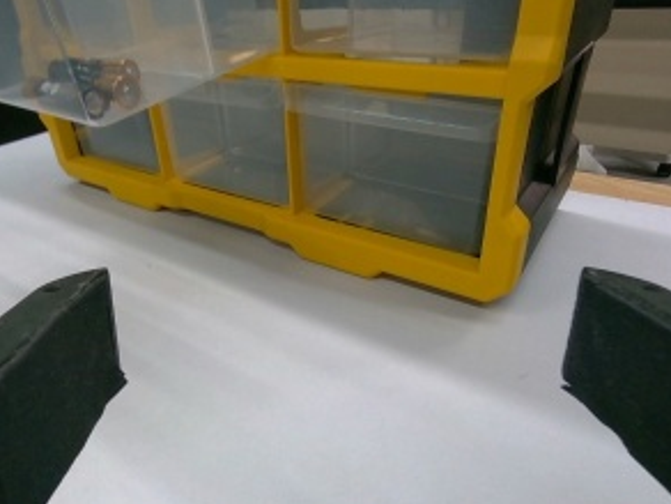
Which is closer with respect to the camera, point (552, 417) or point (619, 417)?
point (619, 417)

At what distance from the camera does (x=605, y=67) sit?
1.337 meters

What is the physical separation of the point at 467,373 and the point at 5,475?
0.651ft

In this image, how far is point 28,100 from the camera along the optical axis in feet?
0.743

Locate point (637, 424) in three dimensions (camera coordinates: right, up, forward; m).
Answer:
(0.048, -0.028, 0.083)

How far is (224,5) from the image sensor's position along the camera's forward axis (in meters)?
0.238

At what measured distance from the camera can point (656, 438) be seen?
0.080 metres

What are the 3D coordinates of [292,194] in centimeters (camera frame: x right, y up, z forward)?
(-2.7, 3.6, 31.0)

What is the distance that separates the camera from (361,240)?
28.8 cm

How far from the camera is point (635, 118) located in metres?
1.358

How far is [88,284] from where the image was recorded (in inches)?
3.13

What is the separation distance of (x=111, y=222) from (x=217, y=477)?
0.864ft

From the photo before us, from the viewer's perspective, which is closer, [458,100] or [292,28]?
[458,100]

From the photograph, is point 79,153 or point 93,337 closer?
point 93,337

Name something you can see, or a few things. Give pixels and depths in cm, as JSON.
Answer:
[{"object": "organizer", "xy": [364, 155], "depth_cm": 27.6}, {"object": "drawer", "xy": [81, 37], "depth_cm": 19.2}]

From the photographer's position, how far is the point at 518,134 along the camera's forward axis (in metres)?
0.221

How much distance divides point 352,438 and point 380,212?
13.1 cm

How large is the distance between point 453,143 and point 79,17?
171mm
